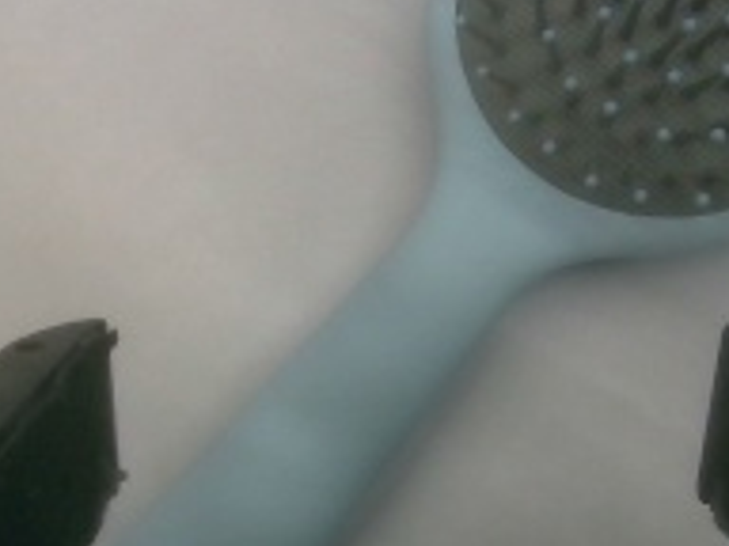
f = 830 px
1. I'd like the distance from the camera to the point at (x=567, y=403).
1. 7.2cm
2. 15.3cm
2. 15.3cm
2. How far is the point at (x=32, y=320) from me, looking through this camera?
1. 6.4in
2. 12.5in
1. 6.4in
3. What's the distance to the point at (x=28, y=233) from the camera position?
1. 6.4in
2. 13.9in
1. 6.4in
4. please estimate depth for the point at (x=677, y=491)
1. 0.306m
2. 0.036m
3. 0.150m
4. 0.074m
3. 0.150m
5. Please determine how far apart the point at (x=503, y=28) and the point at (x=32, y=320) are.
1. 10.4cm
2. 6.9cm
1. 10.4cm
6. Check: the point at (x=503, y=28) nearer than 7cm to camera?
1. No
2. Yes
1. No
